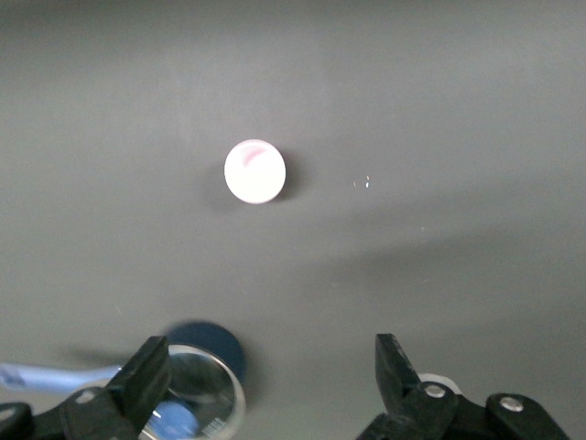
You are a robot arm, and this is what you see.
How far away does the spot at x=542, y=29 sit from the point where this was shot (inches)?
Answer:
Roughly 18.8in
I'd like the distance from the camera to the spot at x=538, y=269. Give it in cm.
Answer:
Roughly 55.9cm
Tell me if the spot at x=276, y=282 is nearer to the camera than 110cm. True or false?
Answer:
True
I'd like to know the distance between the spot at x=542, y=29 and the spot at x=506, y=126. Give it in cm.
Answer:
Roughly 13.0cm
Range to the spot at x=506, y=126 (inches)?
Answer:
Roughly 20.0in
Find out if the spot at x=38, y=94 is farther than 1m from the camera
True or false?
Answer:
False
